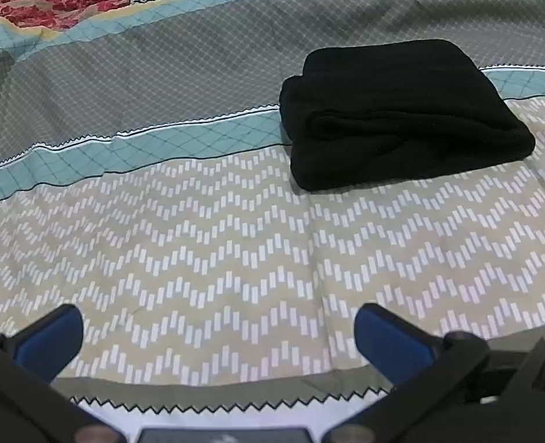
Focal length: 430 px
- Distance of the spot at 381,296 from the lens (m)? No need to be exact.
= 0.31
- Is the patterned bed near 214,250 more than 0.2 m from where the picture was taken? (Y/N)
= Y
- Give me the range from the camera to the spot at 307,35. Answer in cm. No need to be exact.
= 62
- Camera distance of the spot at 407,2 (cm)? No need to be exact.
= 60
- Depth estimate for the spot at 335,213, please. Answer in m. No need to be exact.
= 0.39
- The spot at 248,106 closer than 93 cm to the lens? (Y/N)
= Y
